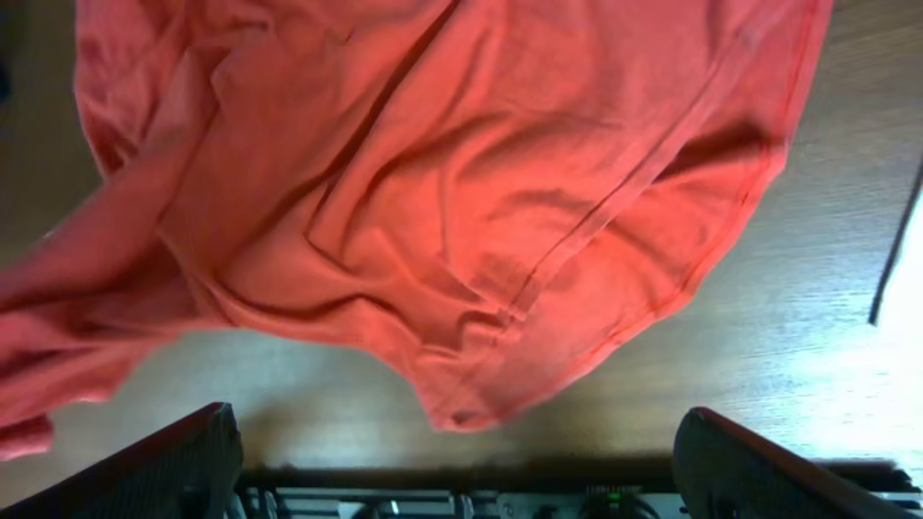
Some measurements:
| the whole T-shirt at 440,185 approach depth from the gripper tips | 282 mm |
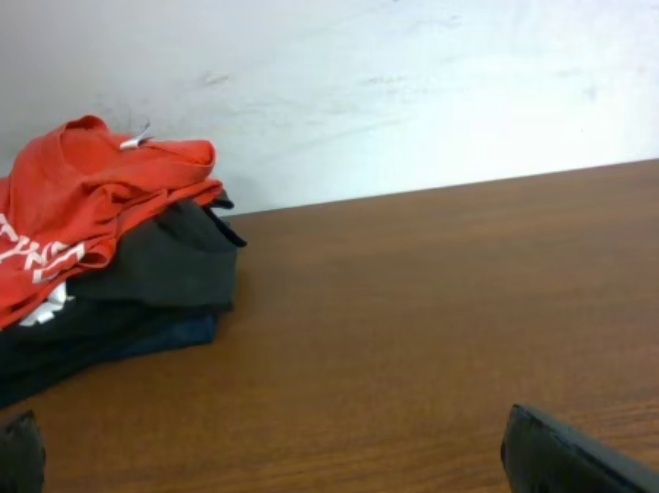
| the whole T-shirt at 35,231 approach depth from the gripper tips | 281 mm |
